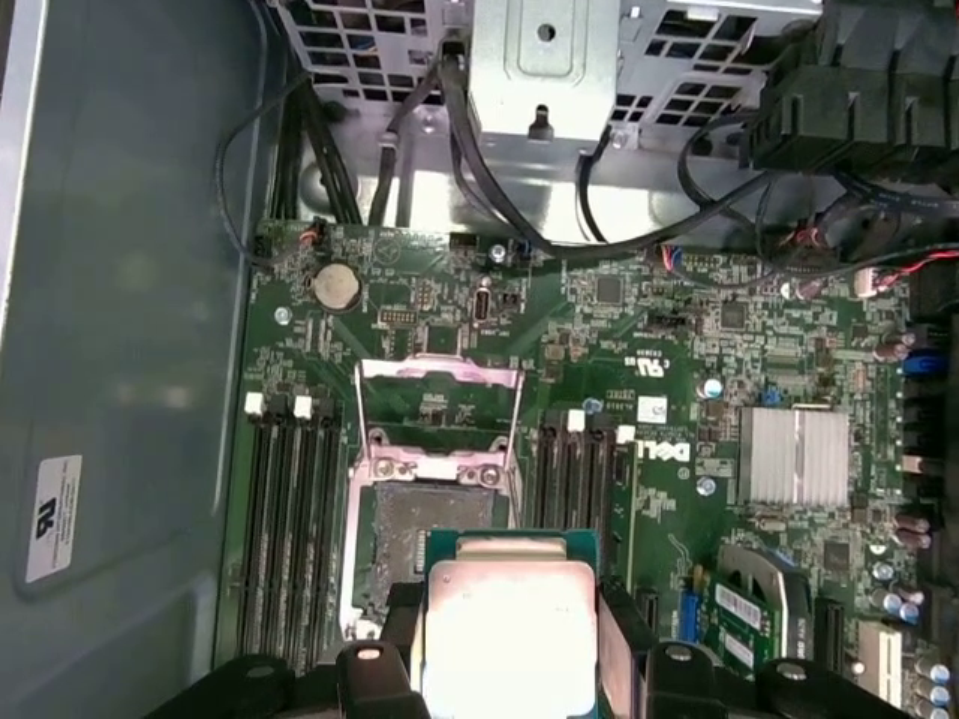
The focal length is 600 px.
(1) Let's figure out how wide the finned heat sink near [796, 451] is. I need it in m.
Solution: A grasp on the finned heat sink near [796, 451] requires a jaw opening of about 0.046 meters.
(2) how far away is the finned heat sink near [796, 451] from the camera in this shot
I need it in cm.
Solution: Measured from the camera, the finned heat sink near [796, 451] is 25.7 centimeters away.
